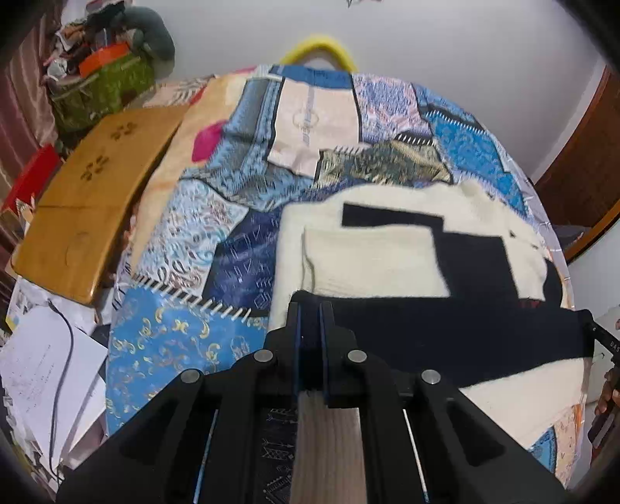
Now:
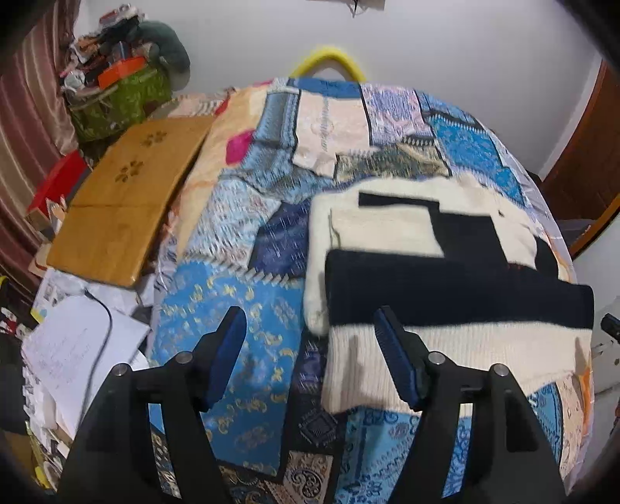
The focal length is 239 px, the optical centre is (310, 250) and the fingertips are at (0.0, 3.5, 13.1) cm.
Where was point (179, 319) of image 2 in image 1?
[128, 356]
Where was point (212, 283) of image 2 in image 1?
[161, 316]
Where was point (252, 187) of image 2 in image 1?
[215, 192]
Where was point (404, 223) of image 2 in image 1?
[399, 248]
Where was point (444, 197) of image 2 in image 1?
[448, 212]
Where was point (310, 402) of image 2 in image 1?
[275, 469]
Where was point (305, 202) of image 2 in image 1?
[276, 211]
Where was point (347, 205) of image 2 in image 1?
[326, 222]
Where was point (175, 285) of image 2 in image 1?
[123, 315]
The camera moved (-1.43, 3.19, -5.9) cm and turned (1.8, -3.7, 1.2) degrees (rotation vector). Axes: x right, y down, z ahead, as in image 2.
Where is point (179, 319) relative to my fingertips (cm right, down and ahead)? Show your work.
In image 1: (128, 356)
Lens distortion: too large to triangulate
Estimated depth ~ 22.5 cm
Right of the camera ~ -14.4 cm
Down from the camera ~ 7.5 cm
Offset = (right, down, depth) - fingertips = (-14.4, 7.5, 22.5) - (0.0, 3.5, 13.1) = (-14.4, 4.0, 9.4) cm
Is that point where the fingertips would close? no
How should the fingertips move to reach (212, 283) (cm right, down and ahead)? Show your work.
In image 1: (161, 316)
Lens distortion: too large to triangulate
Estimated depth ~ 24.6 cm
Right of the camera ~ -10.8 cm
Down from the camera ~ 3.7 cm
Offset = (right, down, depth) - fingertips = (-10.8, 3.7, 24.6) - (0.0, 3.5, 13.1) = (-10.8, 0.2, 11.5) cm
Is that point where the fingertips would close? no
